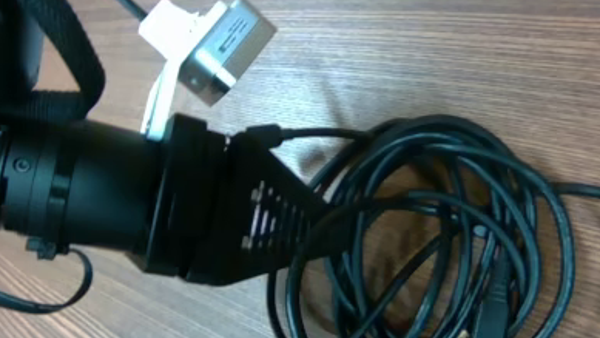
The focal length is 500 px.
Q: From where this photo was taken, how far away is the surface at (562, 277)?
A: Approximately 0.215 meters.
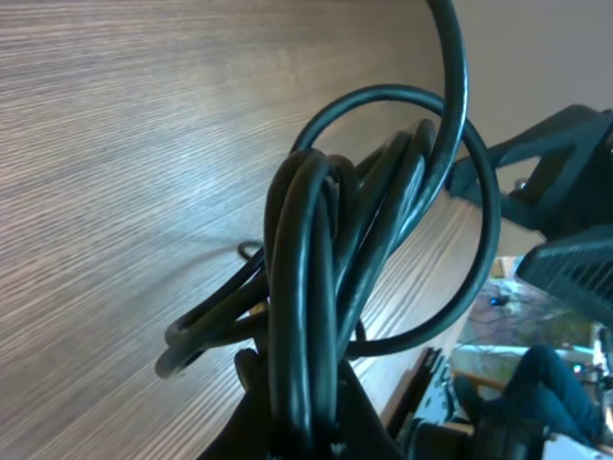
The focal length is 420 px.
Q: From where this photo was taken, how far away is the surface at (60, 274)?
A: Approximately 0.246 meters.
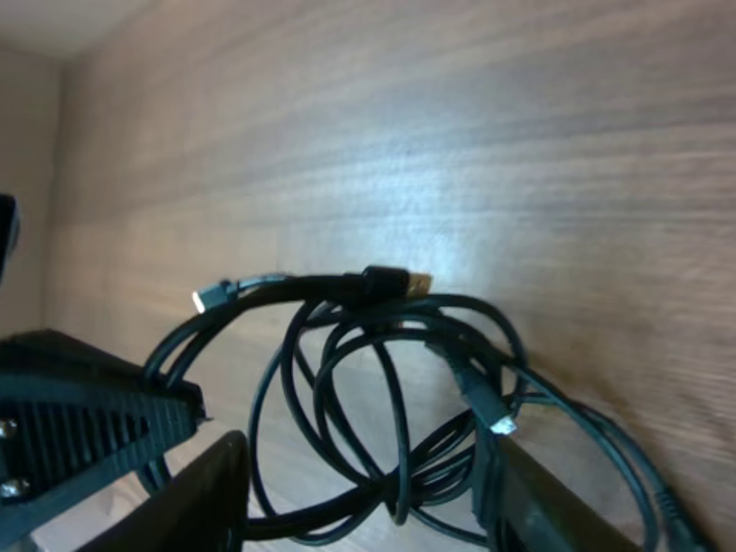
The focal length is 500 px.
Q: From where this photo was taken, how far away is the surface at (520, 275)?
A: Approximately 0.284 meters.
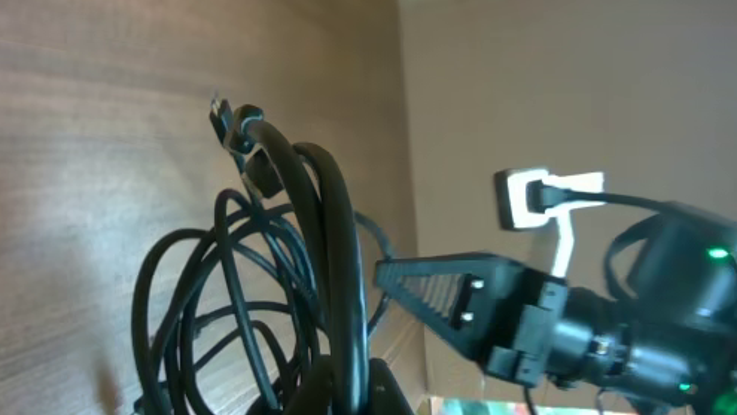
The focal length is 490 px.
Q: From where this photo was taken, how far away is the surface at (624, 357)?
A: Approximately 0.289 meters.
